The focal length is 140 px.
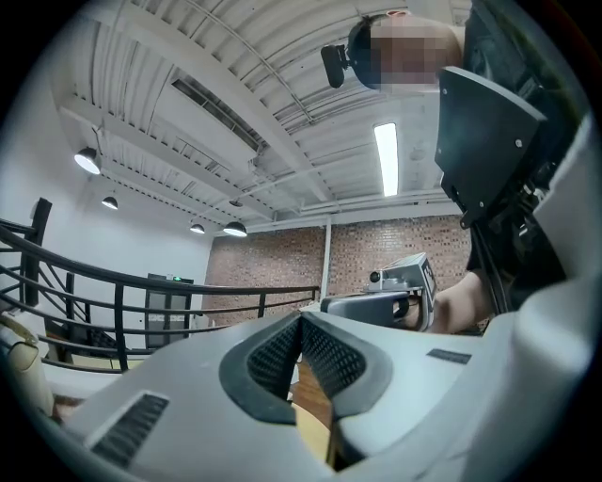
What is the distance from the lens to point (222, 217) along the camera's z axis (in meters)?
6.820

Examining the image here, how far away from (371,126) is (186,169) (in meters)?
4.377

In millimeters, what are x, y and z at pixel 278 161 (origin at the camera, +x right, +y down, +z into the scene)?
(-580, -1851, 3128)

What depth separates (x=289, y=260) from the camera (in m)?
5.189

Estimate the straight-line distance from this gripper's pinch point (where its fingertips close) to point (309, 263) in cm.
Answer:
469.8

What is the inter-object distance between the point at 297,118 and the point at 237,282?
6.717 m

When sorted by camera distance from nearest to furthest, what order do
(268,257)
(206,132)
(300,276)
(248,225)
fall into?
(206,132) < (300,276) < (268,257) < (248,225)

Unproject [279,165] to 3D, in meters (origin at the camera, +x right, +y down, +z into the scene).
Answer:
(-0.575, -1.817, 3.253)

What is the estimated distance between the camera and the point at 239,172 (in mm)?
3665

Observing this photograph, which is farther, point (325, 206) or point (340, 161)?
point (325, 206)

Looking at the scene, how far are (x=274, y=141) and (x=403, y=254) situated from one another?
158.19 inches

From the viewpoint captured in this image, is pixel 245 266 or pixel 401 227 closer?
pixel 401 227

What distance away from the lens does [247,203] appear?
483.2 centimetres

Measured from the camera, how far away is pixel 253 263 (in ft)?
19.933

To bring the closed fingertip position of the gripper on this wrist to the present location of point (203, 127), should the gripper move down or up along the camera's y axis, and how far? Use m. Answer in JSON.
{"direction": "up", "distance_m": 1.954}

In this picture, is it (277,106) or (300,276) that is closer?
(277,106)

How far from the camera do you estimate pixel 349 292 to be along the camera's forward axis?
382.8cm

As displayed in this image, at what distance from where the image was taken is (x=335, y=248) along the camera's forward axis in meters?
4.379

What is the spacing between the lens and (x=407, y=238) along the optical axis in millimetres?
3405

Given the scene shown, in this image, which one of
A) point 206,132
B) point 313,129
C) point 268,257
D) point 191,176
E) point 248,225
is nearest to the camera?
point 206,132

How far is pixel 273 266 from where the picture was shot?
5.476 m

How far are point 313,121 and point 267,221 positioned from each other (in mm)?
4660

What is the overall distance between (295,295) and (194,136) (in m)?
5.085

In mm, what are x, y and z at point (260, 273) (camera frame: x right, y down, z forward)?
(-1803, 1444, 5728)

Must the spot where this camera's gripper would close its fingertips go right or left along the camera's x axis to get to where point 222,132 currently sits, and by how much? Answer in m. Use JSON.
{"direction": "left", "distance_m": 1.392}

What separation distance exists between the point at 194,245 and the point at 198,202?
3.130 m

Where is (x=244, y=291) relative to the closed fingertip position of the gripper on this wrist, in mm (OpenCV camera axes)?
(-873, 714, 1820)
